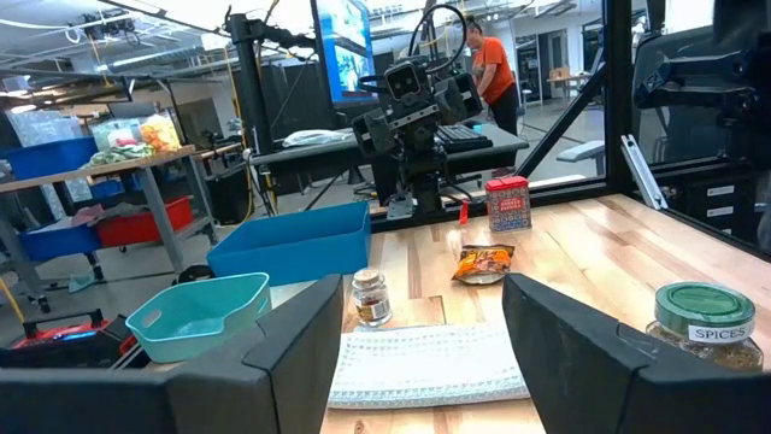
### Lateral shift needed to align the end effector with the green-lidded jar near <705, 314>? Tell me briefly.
For the green-lidded jar near <705, 314>: 16.4 cm to the right.

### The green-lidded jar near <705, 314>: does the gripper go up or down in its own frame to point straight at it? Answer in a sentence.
In the gripper frame, pointing straight at the green-lidded jar near <705, 314> requires the gripper to move down.

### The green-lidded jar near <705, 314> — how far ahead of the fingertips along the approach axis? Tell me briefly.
Around 8.6 cm to go.

